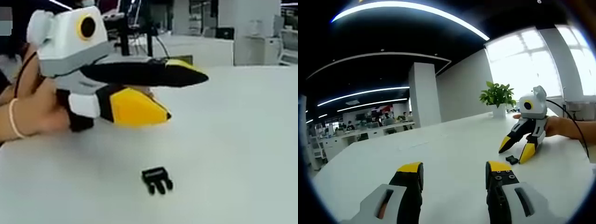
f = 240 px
Which is further into the scene, pixel <269, 96> or pixel <227, 15>? Tell me briefly.
Pixel <227, 15> is further.
Compute the norm of the vector from pixel <189, 133> to pixel <227, 15>. Tell me briefly.
Straight line: 16.9 ft.
Let me check the distance from pixel <191, 52> to pixel <203, 132>. Tell me briefly.
Around 6.4 ft, point to point.
Pixel <203, 132> is how far from the camera? Tell me briefly.
It's about 0.9 ft away.
